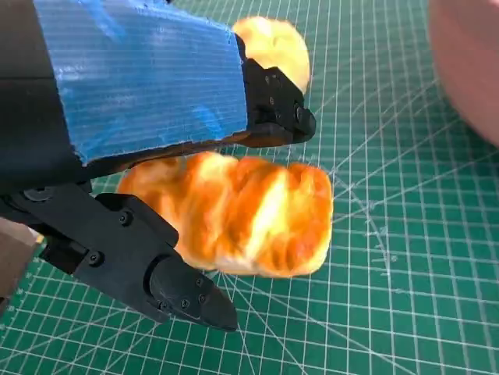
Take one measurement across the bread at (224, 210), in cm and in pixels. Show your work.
Real size ≈ 5.6 cm
Endpoints: (217, 268), (231, 156)
Size in the image = √((231 − 217)² + (268 − 156)²) = 113 px
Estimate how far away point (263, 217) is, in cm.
13.3
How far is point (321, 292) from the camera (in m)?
0.153
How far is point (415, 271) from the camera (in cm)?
15.1
